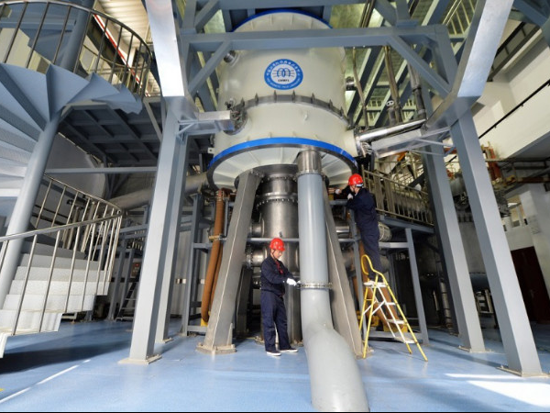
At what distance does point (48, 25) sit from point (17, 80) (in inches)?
123

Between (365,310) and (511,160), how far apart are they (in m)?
7.98

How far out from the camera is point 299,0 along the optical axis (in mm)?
3999

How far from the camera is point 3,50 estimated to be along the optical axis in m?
6.91

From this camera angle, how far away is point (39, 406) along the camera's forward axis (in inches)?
62.5

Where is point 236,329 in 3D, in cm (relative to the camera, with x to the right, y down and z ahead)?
(-63, 196, 437)

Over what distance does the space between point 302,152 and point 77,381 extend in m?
3.40

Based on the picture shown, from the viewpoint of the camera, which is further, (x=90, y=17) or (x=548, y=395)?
(x=90, y=17)

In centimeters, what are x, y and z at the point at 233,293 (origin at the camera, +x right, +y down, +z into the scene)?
(-56, 114, 360)

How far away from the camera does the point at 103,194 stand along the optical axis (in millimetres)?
8813

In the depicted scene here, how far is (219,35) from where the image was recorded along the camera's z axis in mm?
3797

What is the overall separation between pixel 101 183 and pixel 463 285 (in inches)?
386

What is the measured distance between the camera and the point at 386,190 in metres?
5.91

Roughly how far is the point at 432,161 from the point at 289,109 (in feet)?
7.85

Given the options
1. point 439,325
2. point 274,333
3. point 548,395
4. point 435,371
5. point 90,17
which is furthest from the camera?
point 439,325

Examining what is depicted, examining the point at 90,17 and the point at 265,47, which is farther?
the point at 90,17

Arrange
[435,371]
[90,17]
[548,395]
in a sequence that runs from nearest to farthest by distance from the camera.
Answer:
[548,395] < [435,371] < [90,17]

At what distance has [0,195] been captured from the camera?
13.7 ft

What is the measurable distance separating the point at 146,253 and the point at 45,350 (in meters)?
1.95

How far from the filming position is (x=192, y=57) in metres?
4.10

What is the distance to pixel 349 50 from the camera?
6.11 m

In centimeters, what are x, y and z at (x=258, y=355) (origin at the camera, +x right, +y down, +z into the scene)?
(-20, 171, 314)

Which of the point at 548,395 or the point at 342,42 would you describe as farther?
the point at 342,42
